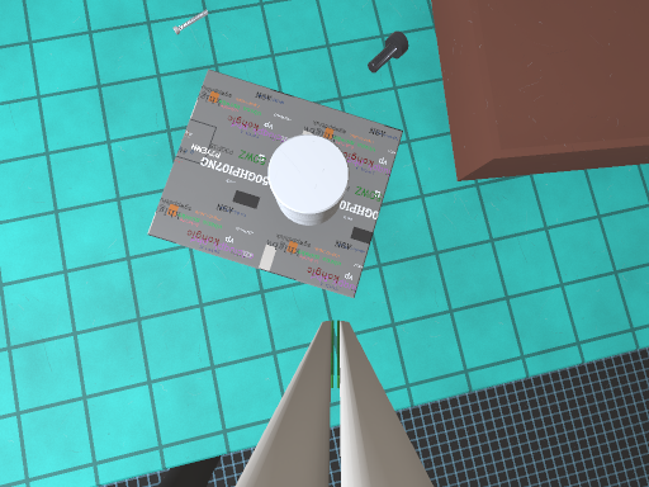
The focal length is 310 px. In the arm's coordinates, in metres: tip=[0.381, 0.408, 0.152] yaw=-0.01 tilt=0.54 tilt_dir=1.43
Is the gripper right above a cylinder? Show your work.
Cylinder: pixel (308, 178)
Where the gripper would land: (324, 302)
Offset right in the image: about -0.012 m
Offset up in the image: about 0.061 m
Image right, in the arm's axes = (cos(yaw), sin(yaw)) = (cos(-0.01), sin(-0.01)) = (1.000, -0.010)
Image up, in the arm's axes = (-sin(yaw), cos(yaw)) = (0.010, 1.000)
Move = offset right * image right + offset up * image up = -0.012 * (1.000, -0.010) + 0.061 * (0.010, 1.000) = (-0.011, 0.061) m
Goal = tip + move = (0.381, 0.408) + (-0.011, 0.061) = (0.370, 0.469) m
Length of the move = sqrt((-0.011)^2 + 0.061^2) = 0.062 m
Lined up (within 0.02 m)? 0.062 >= 0.02, so no
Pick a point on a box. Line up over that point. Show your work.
Box: pixel (240, 199)
Where the gripper would land: (324, 302)
Offset right in the image: about -0.049 m
Offset up in the image: about 0.059 m
Image right, in the arm's axes = (cos(yaw), sin(yaw)) = (cos(-0.01), sin(-0.01)) = (1.000, -0.010)
Image up, in the arm's axes = (-sin(yaw), cos(yaw)) = (0.010, 1.000)
Move = offset right * image right + offset up * image up = -0.049 * (1.000, -0.010) + 0.059 * (0.010, 1.000) = (-0.048, 0.059) m
Goal = tip + move = (0.381, 0.408) + (-0.048, 0.059) = (0.333, 0.467) m
Length of the move = sqrt((-0.048)^2 + 0.059^2) = 0.076 m
Lined up before the move (within 0.02 m)? 0.076 >= 0.02, so no
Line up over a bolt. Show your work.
Bolt: pixel (391, 51)
Where the gripper would land: (324, 302)
Offset right in the image: about 0.043 m
Offset up in the image: about 0.170 m
Image right, in the arm's axes = (cos(yaw), sin(yaw)) = (cos(-0.01), sin(-0.01)) = (1.000, -0.010)
Image up, in the arm's axes = (-sin(yaw), cos(yaw)) = (0.010, 1.000)
Move = offset right * image right + offset up * image up = 0.043 * (1.000, -0.010) + 0.170 * (0.010, 1.000) = (0.045, 0.170) m
Goal = tip + move = (0.381, 0.408) + (0.045, 0.170) = (0.426, 0.578) m
Length of the move = sqrt(0.045^2 + 0.170^2) = 0.176 m
Lined up before the move (within 0.02 m)? 0.176 >= 0.02, so no
